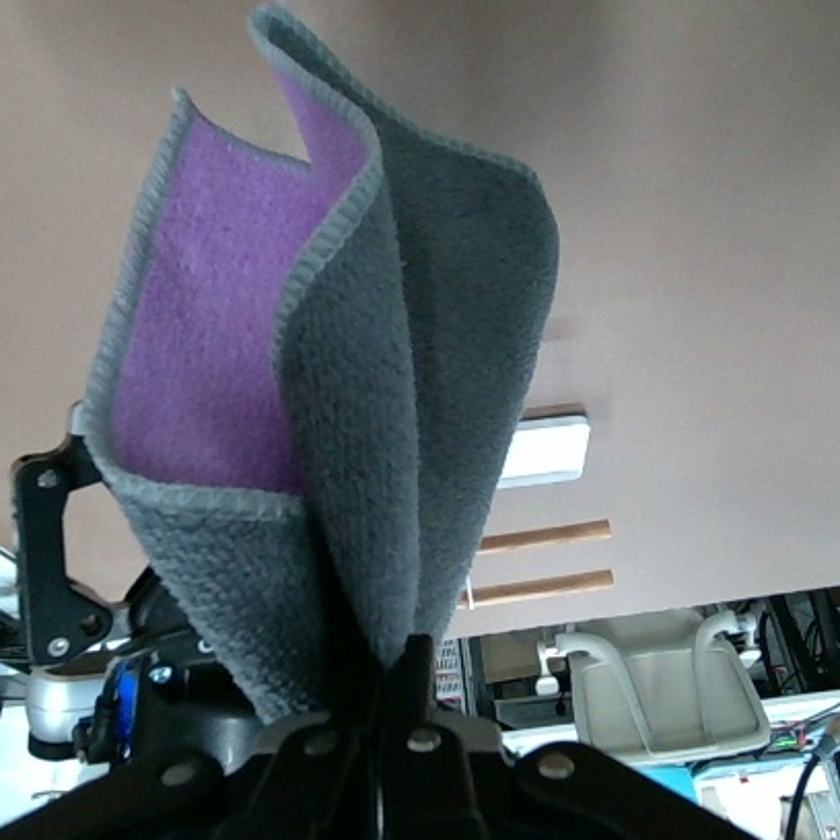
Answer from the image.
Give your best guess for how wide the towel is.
9 centimeters.
